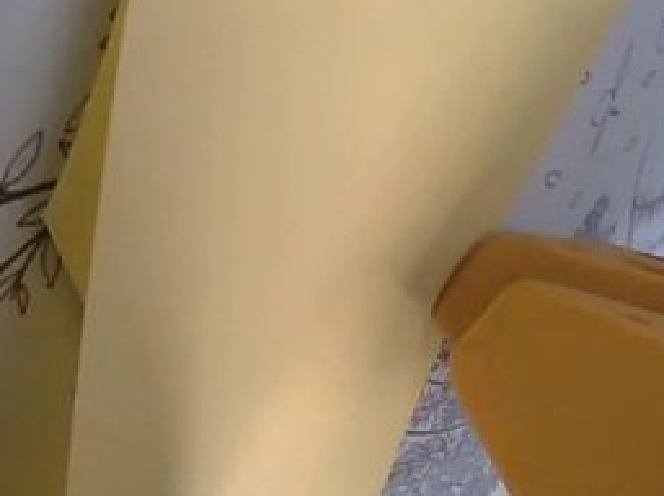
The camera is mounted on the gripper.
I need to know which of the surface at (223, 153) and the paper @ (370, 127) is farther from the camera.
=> For the surface at (223, 153) versus the paper @ (370, 127), the deeper object is the paper @ (370, 127).
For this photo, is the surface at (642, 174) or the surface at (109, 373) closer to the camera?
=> Measured from the camera, the closer of the surface at (642, 174) and the surface at (109, 373) is the surface at (109, 373).
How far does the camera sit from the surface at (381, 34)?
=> The distance between the lens and the surface at (381, 34) is 4 inches.
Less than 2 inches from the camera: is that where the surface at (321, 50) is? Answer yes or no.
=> No.
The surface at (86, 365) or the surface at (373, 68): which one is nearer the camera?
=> Between the surface at (86, 365) and the surface at (373, 68), the one that comes first in depth is the surface at (86, 365).
